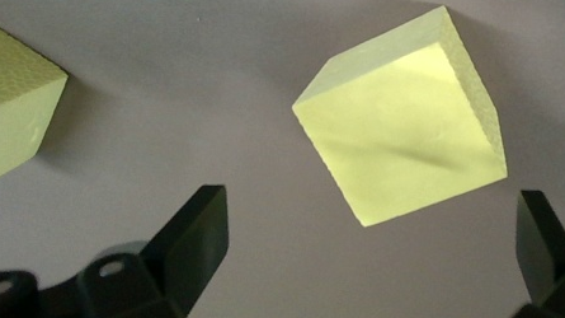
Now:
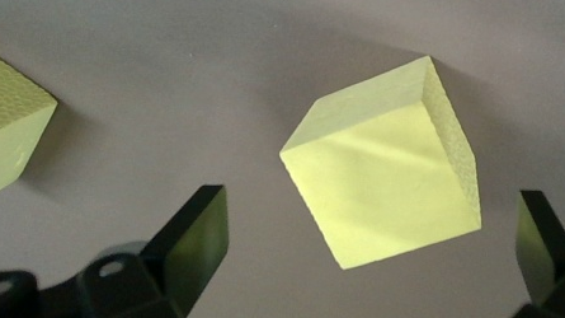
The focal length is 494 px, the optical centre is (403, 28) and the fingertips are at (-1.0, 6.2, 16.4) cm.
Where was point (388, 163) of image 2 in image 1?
[406, 113]
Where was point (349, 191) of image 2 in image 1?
[366, 144]
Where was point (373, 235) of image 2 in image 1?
[394, 189]
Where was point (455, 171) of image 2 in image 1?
[477, 119]
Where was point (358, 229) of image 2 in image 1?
[378, 183]
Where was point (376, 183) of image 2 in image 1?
[394, 135]
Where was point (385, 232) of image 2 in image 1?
[406, 185]
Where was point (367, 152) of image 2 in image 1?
[383, 101]
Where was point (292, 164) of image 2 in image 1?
[306, 118]
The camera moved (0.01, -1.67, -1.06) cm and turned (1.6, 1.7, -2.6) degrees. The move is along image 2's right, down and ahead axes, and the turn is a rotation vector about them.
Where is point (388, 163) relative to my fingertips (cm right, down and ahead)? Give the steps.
In image 1: (406, 113)
Lens distortion: small
Without the rotation = (406, 113) rotated by (-1.6, -1.7, 2.6) degrees = (387, 127)
Shift in y = 127 - 163 = -36 px
Pixels from centre = 127 - 28 = 99 px
Depth = (focal length * move down - pixels from centre * move ahead) / shift = (494 * (-1.67) - 99 * (-1.06)) / (-36) = (-824.98 - (-104.94)) / (-36) = -720.04 / (-36) = 20.0 cm
Right of the camera = (x - centre x) * depth / focal length = (388 - 403) * 20.0 / 494 = -0.6 cm
Down from the camera = (y - centre y) * depth / focal length = (163 - 28) * 20.0 / 494 = 5.5 cm
Offset = (right, down, depth) - fingertips = (-0.6, 5.5, 20.0) - (-1.0, 6.2, 16.4) = (0.4, -0.7, 3.6) cm
Would the fingertips close on that exact spot? no
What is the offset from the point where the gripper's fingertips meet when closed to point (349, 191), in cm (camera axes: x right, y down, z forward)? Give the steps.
In image 1: (366, 144)
Lens distortion: small
Without the rotation = (366, 144) rotated by (-1.6, -1.7, 2.6) degrees = (345, 157)
Shift in y = 157 - 191 = -34 px
Pixels from centre = 157 - 28 = 129 px
Depth = (focal length * move down - pixels from centre * move ahead) / shift = (494 * (-1.67) - 129 * (-1.06)) / (-34) = (-824.98 - (-136.74)) / (-34) = -688.24 / (-34) = 20.2 cm
Right of the camera = (x - centre x) * depth / focal length = (349 - 403) * 20.2 / 494 = -2.2 cm
Down from the camera = (y - centre y) * depth / focal length = (191 - 28) * 20.2 / 494 = 6.7 cm
Offset = (right, down, depth) - fingertips = (-2.2, 6.7, 20.2) - (-1.0, 6.2, 16.4) = (-1.2, 0.5, 3.8) cm
Would the fingertips close on that exact spot? no
